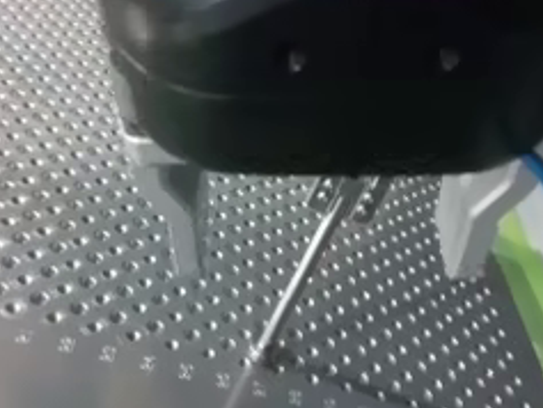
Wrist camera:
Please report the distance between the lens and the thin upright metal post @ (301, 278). 13.5 in
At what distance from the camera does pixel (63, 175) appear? 17.2 in
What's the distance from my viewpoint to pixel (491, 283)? 20.2 in
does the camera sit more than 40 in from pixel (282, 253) no
